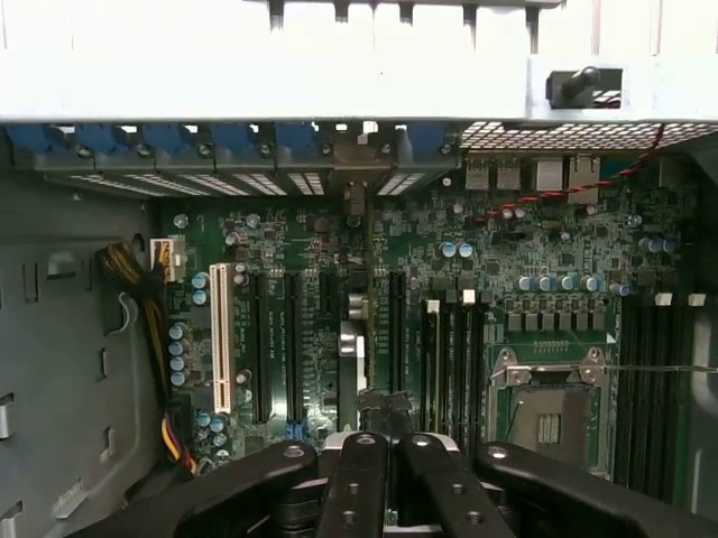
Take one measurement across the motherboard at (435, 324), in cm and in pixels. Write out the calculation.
Actual size ≈ 27.4 cm
Endpoints: (169, 327), (625, 322)
Apparent size = √((625 - 169)² + (327 - 322)²) = 456 px
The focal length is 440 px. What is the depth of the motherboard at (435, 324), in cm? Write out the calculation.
Depth = focal length · actual size / apparent size = 440 · 27.4 / 456 = 26.4 cm
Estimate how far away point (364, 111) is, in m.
0.11
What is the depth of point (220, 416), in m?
0.26
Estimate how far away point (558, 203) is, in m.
0.24
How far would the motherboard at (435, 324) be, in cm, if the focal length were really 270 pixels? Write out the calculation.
Depth = focal length · actual size / apparent size = 270 · 27.4 / 456 = 16.2 cm
